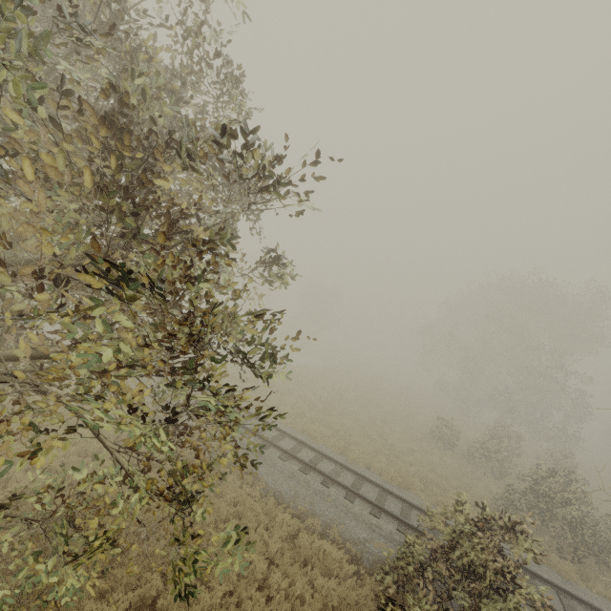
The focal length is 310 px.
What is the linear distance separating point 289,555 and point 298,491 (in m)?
2.86

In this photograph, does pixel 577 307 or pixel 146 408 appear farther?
pixel 577 307

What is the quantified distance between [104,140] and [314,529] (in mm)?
11401

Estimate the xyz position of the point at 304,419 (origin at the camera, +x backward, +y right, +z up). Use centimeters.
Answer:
(-1845, -9, -689)

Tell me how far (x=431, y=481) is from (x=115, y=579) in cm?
1499

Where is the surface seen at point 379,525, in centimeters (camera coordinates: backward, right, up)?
(-1051, 254, -757)

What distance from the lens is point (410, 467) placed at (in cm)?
1642

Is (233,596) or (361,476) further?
(361,476)

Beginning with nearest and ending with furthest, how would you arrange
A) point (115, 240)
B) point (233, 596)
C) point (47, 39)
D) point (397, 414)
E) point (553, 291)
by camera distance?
point (47, 39), point (115, 240), point (233, 596), point (397, 414), point (553, 291)

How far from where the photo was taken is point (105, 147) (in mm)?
3051

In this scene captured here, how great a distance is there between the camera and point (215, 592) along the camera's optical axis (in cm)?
688

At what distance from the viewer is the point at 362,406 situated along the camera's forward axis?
2652cm

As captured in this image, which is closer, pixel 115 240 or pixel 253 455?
pixel 115 240

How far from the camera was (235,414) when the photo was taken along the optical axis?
103 inches

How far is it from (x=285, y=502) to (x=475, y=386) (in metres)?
33.6

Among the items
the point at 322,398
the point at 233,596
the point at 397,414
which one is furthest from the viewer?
the point at 397,414

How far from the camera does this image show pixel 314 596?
24.8ft

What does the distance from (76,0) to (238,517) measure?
39.0 feet

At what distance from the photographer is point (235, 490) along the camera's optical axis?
33.4 feet

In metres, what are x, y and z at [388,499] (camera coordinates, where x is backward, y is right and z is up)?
(-12.27, 3.32, -7.80)
